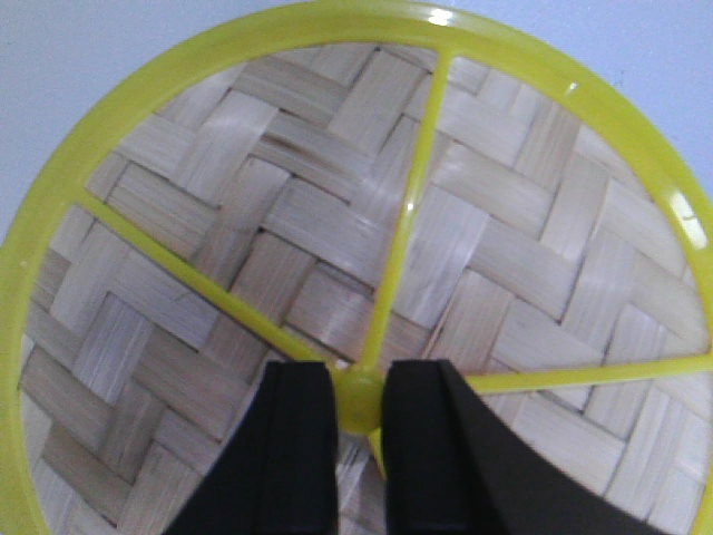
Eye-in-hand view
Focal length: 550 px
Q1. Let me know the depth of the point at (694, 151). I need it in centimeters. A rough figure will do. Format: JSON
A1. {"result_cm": 30}

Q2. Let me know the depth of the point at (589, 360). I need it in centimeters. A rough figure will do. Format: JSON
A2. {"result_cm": 14}

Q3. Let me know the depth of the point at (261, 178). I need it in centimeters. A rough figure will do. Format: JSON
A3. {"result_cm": 15}

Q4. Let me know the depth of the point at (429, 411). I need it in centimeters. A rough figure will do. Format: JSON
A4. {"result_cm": 10}

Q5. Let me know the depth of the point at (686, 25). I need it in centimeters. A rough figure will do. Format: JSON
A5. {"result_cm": 31}

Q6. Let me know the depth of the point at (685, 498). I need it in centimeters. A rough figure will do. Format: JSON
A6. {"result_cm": 14}

